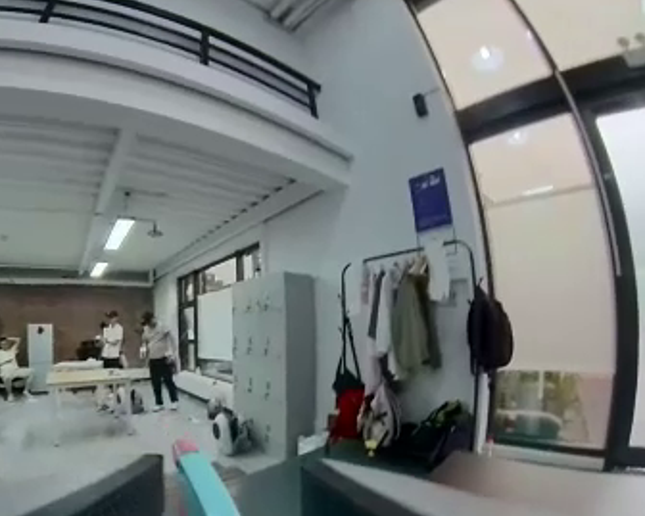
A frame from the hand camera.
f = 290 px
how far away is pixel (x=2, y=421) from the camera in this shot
190.7 centimetres
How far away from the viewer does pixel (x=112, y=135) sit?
181.1 centimetres
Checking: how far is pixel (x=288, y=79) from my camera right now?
285.0 centimetres
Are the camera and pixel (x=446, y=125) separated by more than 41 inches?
yes
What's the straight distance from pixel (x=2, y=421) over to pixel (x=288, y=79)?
555.9 centimetres
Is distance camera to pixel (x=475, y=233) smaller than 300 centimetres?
yes
